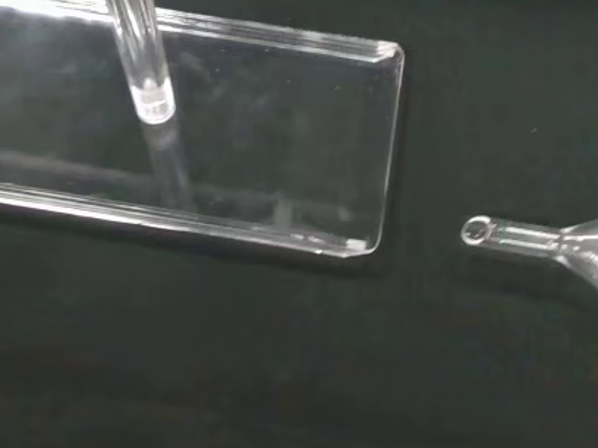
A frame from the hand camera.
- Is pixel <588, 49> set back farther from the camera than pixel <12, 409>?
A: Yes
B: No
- A
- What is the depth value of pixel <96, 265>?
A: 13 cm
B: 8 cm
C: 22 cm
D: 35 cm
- D
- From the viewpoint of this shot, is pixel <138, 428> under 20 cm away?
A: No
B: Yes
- A
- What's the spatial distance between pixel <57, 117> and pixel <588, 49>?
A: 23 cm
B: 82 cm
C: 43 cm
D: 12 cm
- A
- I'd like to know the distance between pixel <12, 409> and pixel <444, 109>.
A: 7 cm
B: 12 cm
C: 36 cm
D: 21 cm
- D
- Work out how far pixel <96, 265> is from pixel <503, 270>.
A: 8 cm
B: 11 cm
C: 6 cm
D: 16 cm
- D
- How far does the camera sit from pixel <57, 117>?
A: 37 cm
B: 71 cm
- A
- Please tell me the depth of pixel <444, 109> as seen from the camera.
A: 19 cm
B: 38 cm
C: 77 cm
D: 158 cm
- B
